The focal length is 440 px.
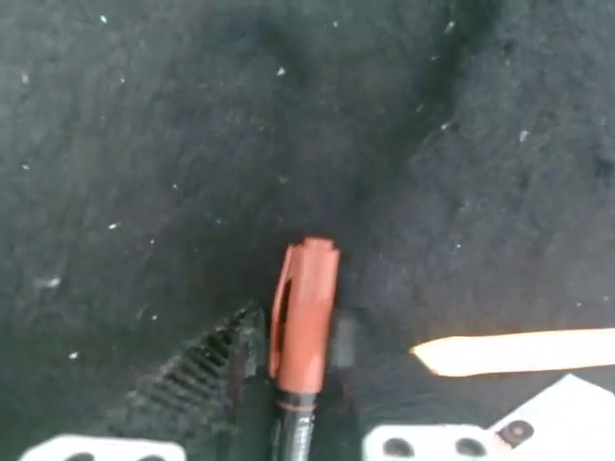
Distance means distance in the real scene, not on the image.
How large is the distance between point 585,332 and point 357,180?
92 millimetres

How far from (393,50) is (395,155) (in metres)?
0.027

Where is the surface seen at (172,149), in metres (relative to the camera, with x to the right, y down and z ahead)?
(-0.033, -0.019, 0.111)

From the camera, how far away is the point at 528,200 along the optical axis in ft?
0.430

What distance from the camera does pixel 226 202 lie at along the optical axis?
116 millimetres

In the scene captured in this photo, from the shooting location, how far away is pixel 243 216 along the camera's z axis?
0.117 m

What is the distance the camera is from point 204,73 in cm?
10.9

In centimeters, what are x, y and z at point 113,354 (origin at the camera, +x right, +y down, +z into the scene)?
(-5.1, 3.5, 11.8)

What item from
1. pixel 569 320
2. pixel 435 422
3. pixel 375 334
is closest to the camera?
pixel 435 422

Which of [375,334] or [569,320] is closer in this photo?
[375,334]

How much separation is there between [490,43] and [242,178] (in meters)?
0.077

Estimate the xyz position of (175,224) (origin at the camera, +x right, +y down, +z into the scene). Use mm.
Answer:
(-33, 0, 114)

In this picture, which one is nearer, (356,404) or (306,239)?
(356,404)

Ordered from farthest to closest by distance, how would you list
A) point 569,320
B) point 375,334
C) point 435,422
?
point 569,320 → point 375,334 → point 435,422

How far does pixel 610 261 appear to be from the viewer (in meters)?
0.140

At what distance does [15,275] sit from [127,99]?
0.172ft

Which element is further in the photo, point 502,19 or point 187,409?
point 502,19

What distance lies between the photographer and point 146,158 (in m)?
0.110

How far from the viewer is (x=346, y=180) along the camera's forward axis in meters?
0.120

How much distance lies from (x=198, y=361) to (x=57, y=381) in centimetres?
4.9

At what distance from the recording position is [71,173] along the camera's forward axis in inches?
4.26

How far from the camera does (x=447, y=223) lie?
5.03 inches

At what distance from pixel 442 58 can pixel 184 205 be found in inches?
3.14
